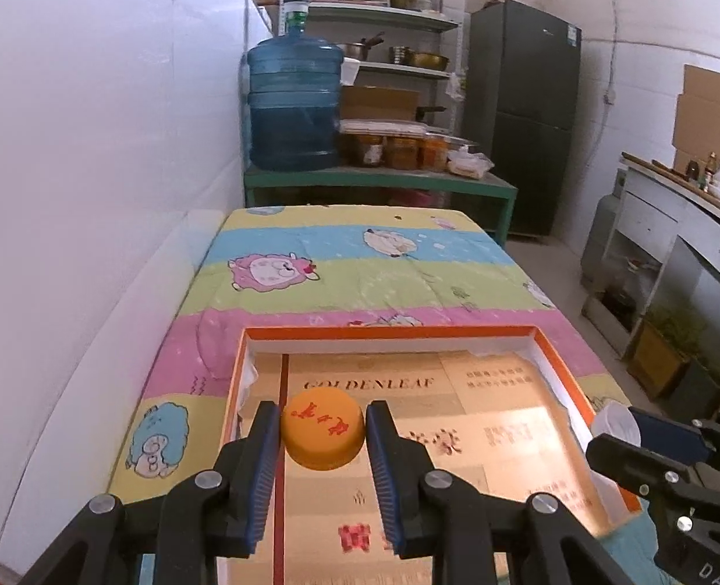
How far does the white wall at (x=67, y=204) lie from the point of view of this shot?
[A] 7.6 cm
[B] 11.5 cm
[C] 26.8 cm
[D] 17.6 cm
D
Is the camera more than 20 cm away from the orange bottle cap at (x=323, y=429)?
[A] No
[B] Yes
A
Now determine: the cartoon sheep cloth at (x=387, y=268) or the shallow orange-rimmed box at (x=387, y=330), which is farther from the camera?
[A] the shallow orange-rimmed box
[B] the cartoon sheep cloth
B
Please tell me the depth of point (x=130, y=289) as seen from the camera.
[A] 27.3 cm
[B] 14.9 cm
A
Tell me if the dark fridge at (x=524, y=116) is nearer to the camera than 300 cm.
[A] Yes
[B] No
A
